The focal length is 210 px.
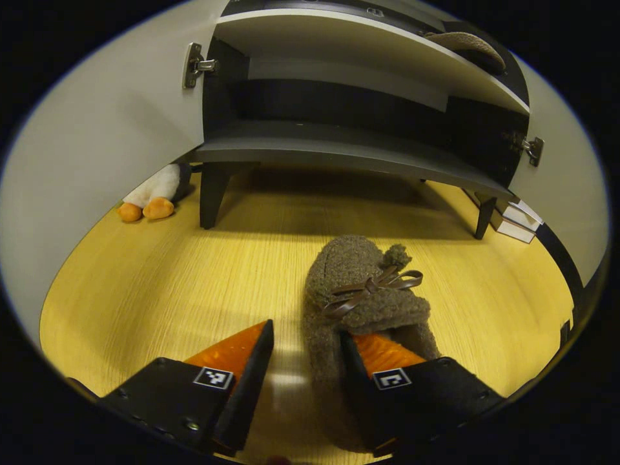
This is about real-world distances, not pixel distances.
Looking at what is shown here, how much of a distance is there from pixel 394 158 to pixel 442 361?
0.811 feet

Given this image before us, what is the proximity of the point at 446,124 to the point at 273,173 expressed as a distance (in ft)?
1.547

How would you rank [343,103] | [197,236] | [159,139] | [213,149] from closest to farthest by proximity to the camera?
[159,139] < [213,149] < [197,236] < [343,103]

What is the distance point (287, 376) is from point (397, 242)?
9.58 inches

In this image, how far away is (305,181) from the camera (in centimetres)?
40.9

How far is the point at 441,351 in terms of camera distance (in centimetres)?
14.9

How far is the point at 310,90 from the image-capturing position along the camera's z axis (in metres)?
0.376

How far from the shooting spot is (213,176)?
0.792 ft

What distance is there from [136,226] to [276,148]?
0.282 meters

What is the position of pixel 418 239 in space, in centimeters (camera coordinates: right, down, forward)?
(17.1, 1.2, 29.5)

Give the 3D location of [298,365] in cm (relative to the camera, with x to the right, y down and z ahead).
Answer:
(-1.0, 12.9, 14.3)

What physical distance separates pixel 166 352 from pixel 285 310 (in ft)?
0.440

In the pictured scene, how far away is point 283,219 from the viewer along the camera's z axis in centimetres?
30.4

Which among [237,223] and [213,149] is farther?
[237,223]

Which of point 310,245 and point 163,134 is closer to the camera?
point 163,134

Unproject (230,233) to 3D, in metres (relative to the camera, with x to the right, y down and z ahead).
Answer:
(-0.110, 0.001, 0.271)

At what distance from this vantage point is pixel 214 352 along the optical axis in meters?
0.089

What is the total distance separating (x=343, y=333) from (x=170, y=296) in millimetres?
187

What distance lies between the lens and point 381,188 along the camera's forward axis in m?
0.417

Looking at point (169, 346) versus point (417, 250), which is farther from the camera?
point (417, 250)

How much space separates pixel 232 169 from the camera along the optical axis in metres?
0.252

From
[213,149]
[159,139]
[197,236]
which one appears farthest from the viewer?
[197,236]

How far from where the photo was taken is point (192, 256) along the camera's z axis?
9.08 inches
